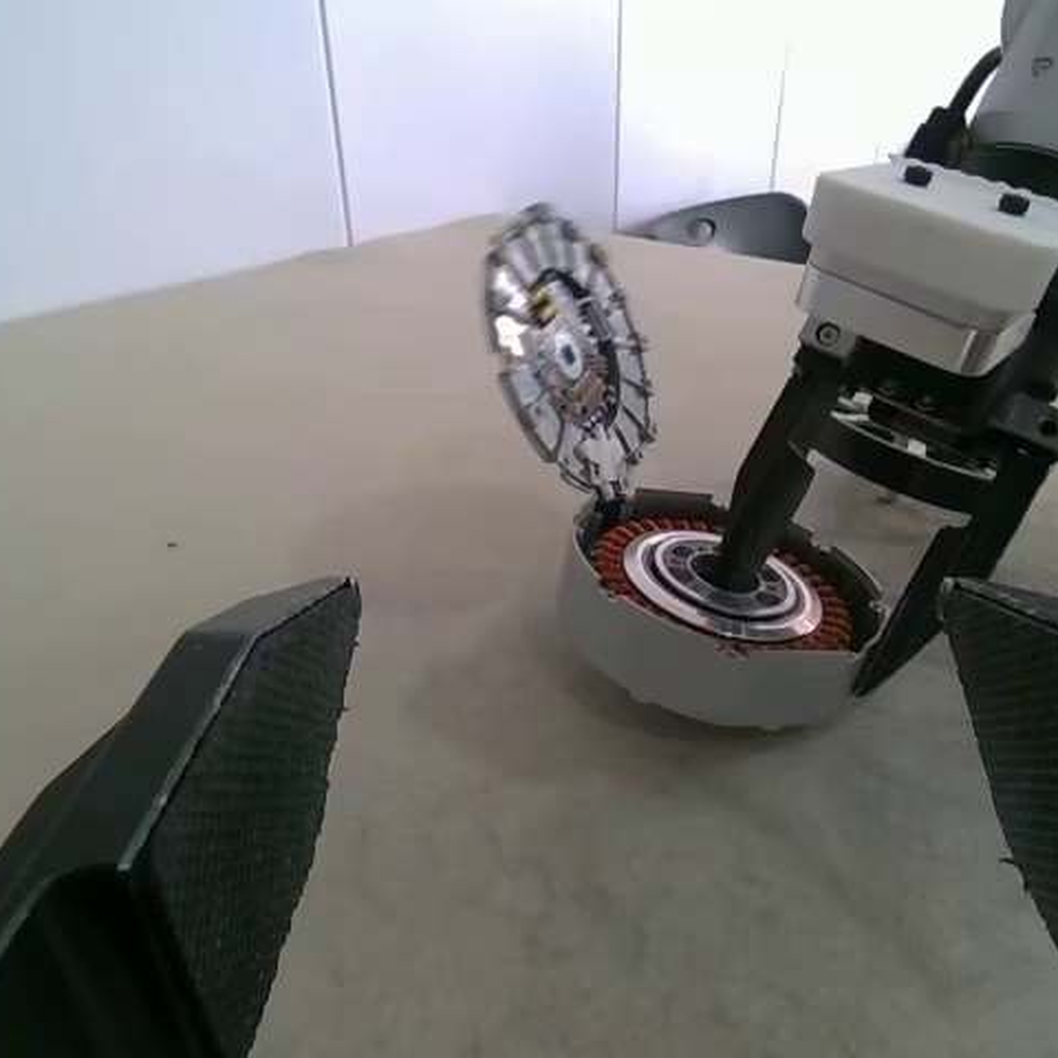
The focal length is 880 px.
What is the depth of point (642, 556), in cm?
24.8
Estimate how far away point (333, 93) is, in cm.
71.9
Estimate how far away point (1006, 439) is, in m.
0.202
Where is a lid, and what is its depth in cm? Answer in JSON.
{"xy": [576, 384], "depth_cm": 24.1}
